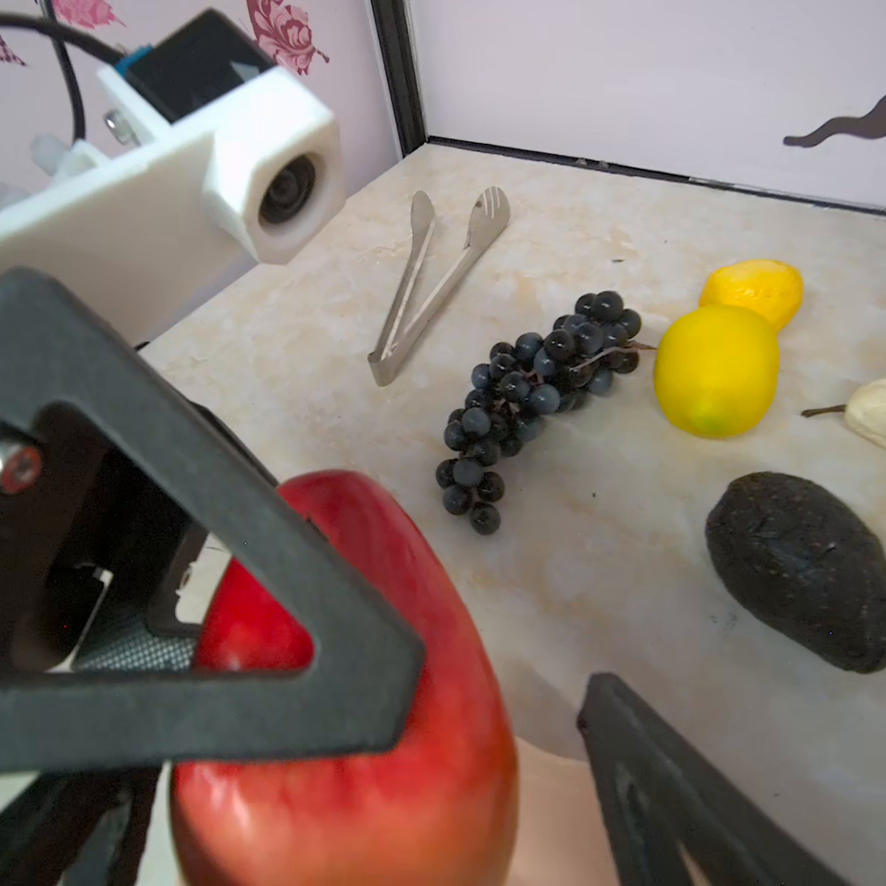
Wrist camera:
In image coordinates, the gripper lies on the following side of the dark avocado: left.
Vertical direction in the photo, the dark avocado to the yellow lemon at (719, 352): up.
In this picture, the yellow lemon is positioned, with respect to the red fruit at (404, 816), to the right.
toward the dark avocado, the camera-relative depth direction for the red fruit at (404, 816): farther
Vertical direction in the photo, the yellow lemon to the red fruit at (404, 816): down.
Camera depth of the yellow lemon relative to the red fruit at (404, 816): farther.
